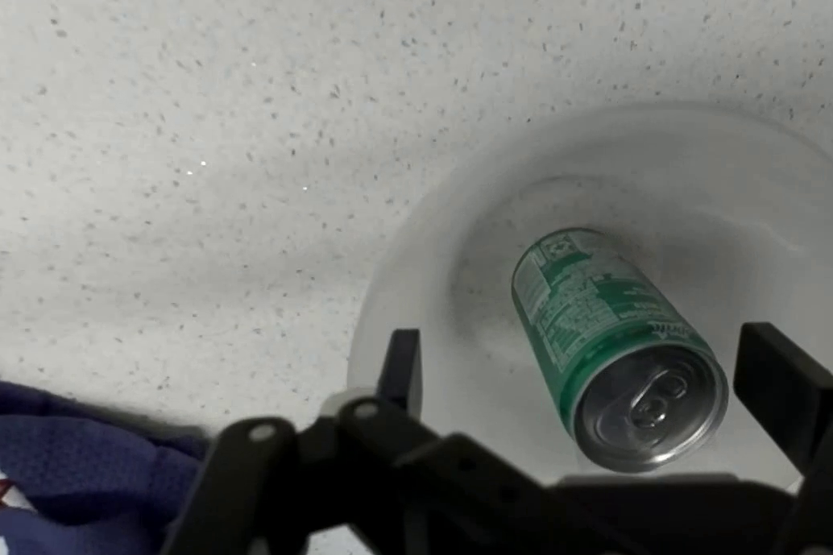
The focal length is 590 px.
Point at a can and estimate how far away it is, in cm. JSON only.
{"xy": [592, 305], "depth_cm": 21.1}
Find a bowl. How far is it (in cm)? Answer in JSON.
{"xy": [817, 209], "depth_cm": 29.4}
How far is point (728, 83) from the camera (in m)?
0.260
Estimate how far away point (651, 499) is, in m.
0.091
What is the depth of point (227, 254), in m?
0.263
